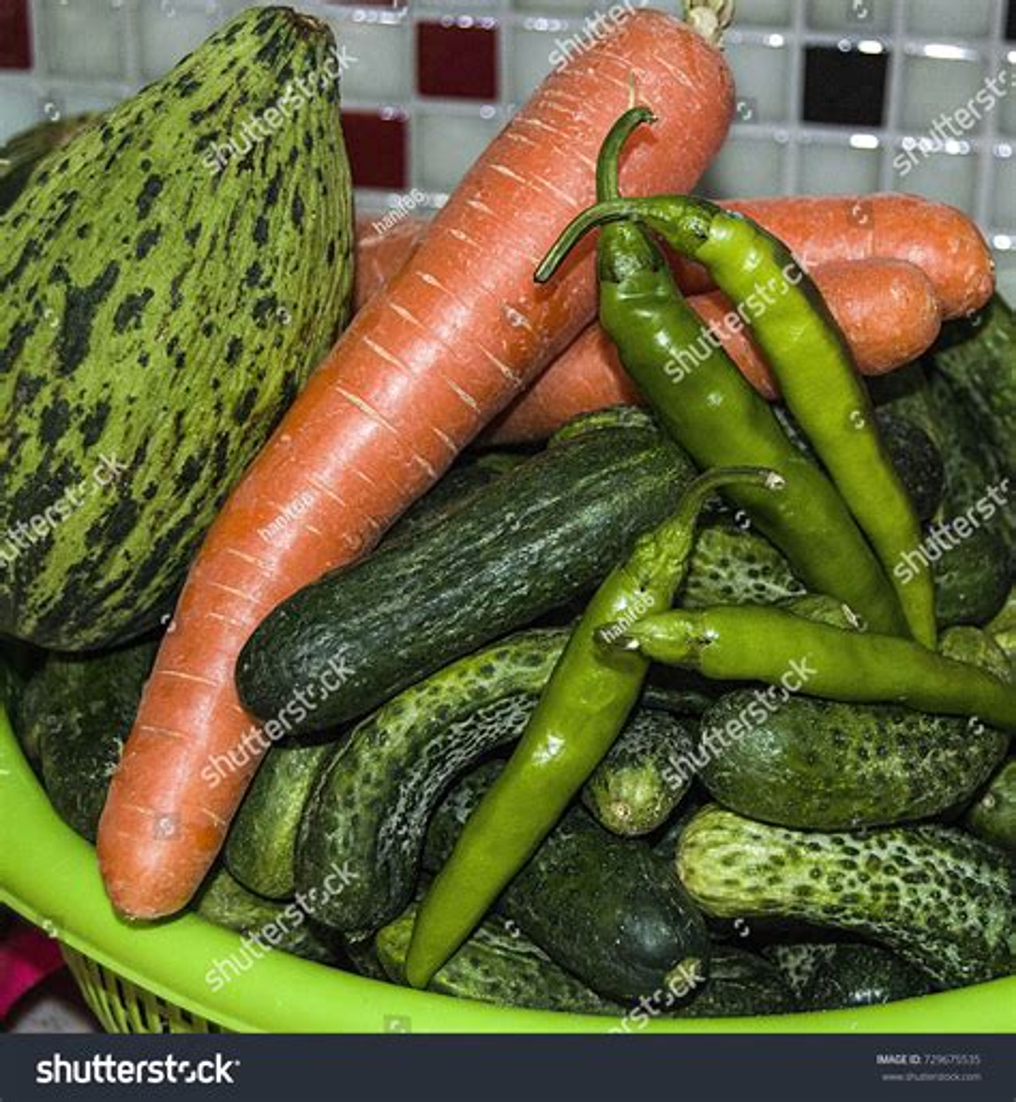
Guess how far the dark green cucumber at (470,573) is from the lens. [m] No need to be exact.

roughly 0.64 m

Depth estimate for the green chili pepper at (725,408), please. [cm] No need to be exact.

roughly 64 cm

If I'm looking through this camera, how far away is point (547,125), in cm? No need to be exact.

roughly 69 cm

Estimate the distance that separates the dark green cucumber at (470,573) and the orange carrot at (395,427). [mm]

roughly 53 mm

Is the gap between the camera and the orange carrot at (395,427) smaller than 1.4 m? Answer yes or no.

yes

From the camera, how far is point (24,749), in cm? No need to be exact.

roughly 72 cm

